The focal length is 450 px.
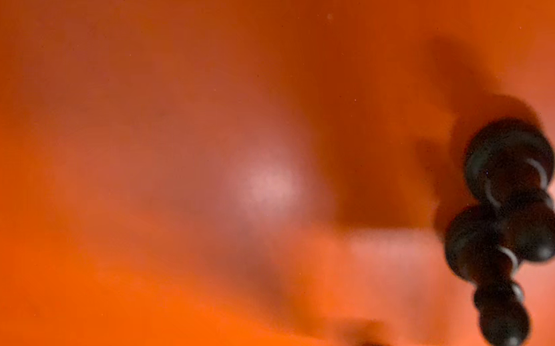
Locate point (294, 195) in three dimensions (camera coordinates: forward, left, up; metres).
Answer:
(0.090, -0.004, -0.004)

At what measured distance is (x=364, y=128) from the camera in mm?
79

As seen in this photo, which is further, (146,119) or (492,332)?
(146,119)

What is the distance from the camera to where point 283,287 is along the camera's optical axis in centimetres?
10.3

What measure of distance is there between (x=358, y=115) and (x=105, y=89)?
0.045 metres

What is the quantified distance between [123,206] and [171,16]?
0.130 feet

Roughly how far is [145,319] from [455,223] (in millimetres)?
76

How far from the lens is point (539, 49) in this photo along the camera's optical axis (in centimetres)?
6.4

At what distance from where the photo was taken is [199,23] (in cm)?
7.7

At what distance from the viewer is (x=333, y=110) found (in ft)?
0.258

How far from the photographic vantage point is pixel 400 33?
0.227 ft

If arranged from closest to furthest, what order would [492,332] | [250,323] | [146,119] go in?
[492,332]
[146,119]
[250,323]

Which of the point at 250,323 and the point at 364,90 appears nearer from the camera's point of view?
the point at 364,90

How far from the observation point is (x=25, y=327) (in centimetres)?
12.7

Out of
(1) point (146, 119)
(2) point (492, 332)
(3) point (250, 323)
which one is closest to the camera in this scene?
(2) point (492, 332)

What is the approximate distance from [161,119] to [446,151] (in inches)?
2.04

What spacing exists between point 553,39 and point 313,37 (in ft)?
0.127

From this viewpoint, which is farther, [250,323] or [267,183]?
[250,323]

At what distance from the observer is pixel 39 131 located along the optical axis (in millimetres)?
96

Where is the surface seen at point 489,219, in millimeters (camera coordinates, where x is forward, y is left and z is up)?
(76, -38, -8)

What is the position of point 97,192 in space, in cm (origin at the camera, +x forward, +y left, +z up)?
(10.0, 3.4, -0.3)

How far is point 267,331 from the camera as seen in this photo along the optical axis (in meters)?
0.110

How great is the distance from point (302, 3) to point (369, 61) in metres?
0.014
